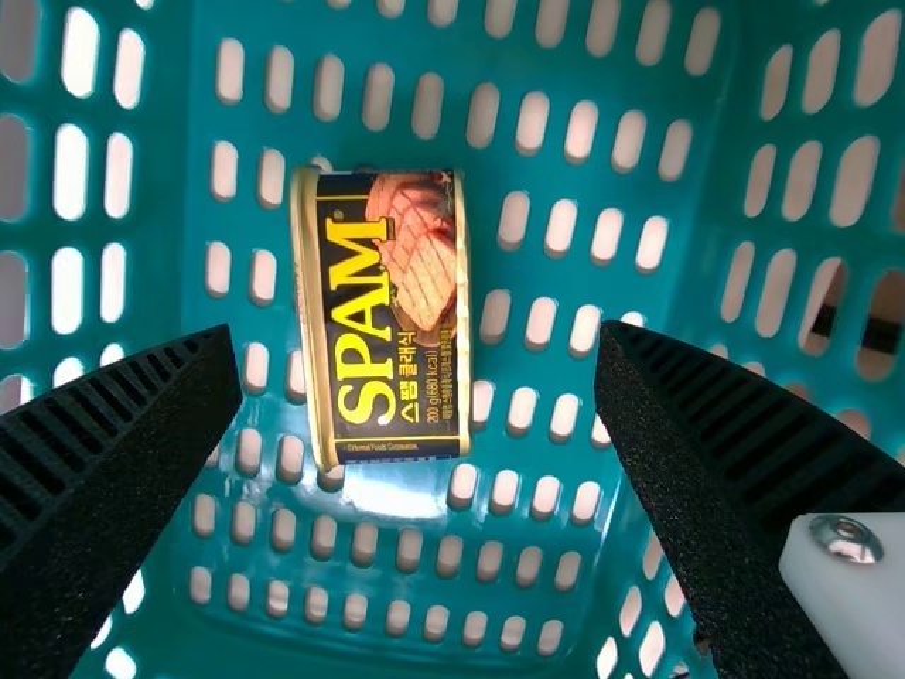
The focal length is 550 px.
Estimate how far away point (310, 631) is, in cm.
25.1
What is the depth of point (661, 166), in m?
0.20
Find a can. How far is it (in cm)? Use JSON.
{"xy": [378, 236], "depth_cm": 15.9}
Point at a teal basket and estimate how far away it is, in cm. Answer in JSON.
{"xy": [680, 166], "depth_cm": 20.2}
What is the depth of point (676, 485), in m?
0.09
